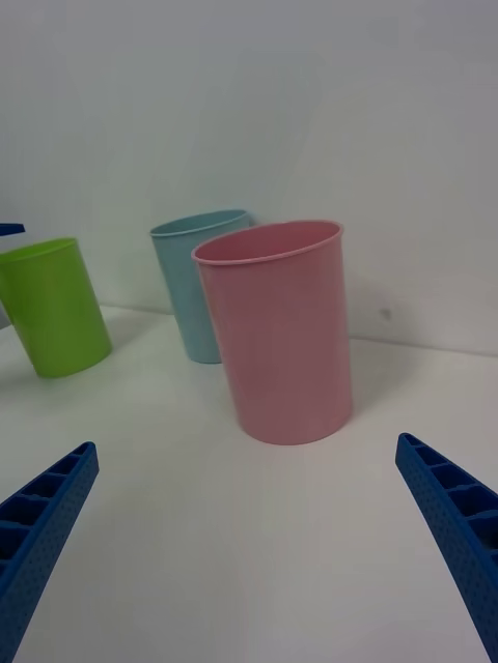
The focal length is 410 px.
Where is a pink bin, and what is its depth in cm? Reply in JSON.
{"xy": [279, 332], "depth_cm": 38.7}
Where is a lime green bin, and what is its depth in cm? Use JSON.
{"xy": [51, 306], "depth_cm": 67.7}
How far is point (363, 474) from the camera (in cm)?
39.6
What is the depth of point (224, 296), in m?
0.389
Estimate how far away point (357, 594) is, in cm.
30.2
